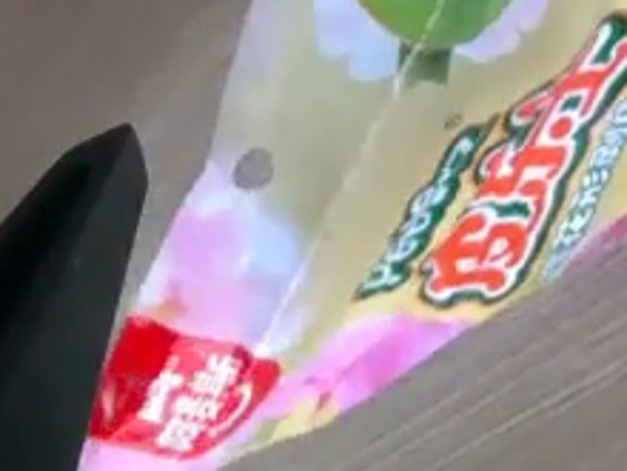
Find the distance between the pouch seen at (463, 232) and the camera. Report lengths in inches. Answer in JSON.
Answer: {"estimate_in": 7.7}
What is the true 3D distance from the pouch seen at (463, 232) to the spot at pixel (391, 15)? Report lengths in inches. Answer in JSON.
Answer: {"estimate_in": 2.5}
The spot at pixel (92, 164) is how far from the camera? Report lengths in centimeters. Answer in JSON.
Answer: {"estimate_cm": 11.5}
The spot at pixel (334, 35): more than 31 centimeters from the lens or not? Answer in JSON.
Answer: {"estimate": false}
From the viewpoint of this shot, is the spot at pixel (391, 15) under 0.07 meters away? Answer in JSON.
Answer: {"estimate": false}
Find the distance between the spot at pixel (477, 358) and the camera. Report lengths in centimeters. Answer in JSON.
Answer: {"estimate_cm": 37.7}
